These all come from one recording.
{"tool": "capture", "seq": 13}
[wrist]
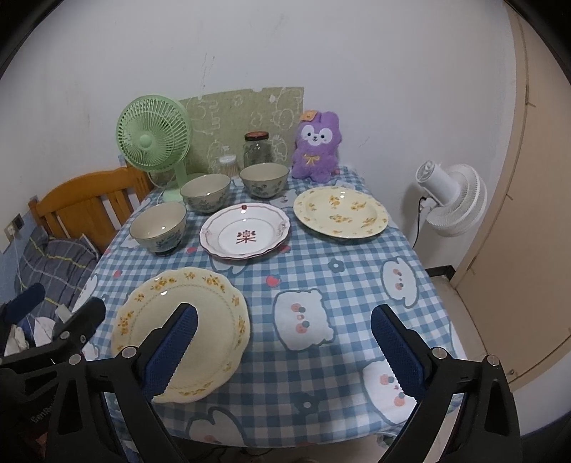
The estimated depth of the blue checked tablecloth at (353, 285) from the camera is 13.4 inches.
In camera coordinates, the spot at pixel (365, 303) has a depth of 12.3 inches.
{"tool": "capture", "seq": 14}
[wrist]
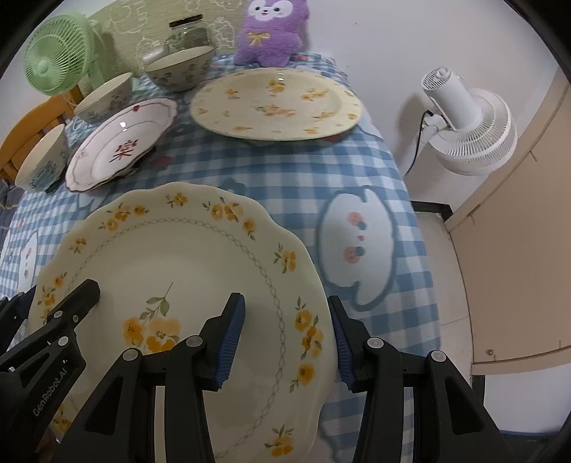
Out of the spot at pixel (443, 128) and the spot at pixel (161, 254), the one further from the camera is the spot at pixel (443, 128).
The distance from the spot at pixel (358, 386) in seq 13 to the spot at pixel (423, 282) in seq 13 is 8.7 inches.
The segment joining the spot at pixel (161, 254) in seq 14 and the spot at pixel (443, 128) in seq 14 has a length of 24.6 inches.
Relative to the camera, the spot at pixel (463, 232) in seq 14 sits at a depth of 35.5 inches.
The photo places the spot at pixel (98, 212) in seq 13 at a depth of 28.3 inches.
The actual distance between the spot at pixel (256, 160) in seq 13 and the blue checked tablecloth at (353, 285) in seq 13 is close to 17.7 inches.
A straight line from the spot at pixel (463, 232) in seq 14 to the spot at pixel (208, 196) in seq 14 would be 50.4 inches long.
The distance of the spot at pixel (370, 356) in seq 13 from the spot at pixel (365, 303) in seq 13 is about 3.5 inches.
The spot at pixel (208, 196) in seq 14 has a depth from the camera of 5.7 inches.
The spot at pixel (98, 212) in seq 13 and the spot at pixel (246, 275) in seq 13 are 34.0 inches apart.
